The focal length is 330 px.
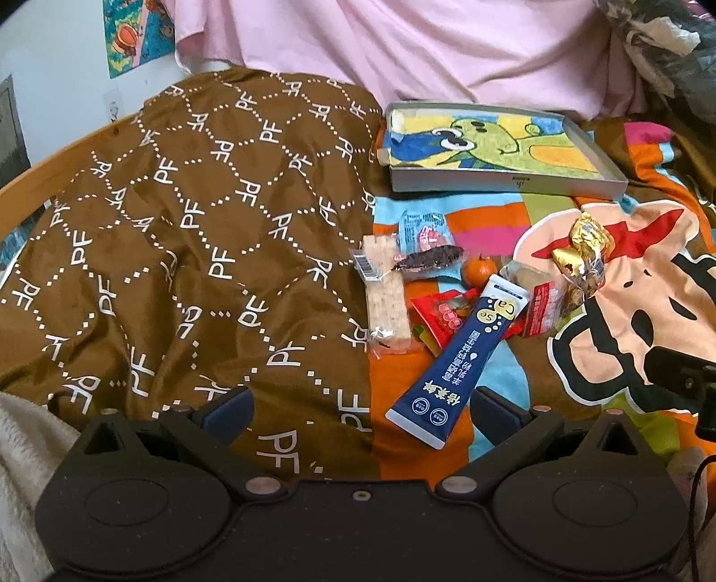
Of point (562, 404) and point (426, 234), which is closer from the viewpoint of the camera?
point (562, 404)

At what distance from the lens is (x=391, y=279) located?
1.000 feet

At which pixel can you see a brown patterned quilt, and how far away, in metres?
[178, 233], 0.303 metres

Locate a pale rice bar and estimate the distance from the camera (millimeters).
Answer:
(384, 295), 294 millimeters

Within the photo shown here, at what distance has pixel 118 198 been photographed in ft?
0.923

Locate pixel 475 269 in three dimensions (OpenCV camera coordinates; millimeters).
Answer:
(112, -39, 317)

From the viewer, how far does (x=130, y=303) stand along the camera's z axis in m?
0.217

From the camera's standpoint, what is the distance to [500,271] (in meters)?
0.333

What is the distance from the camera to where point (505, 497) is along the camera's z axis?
0.053 m

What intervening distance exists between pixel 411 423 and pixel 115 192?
380mm

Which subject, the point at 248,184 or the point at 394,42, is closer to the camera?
the point at 248,184

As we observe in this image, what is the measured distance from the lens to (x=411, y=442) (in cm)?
21.3

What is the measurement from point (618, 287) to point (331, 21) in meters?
0.583

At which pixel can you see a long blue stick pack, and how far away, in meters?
(461,355), 0.241 meters

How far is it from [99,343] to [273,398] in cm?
15.1

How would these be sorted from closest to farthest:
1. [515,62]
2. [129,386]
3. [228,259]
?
[129,386] < [228,259] < [515,62]

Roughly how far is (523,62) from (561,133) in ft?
0.505

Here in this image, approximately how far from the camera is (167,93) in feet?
1.204

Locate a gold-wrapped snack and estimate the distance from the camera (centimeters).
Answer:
[581, 250], 33.1 centimeters

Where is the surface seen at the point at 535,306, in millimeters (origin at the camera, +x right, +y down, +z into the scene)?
(158, -2, 277)

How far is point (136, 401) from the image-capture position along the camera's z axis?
197 millimetres

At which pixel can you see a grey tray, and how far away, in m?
[505,183], 0.376 m
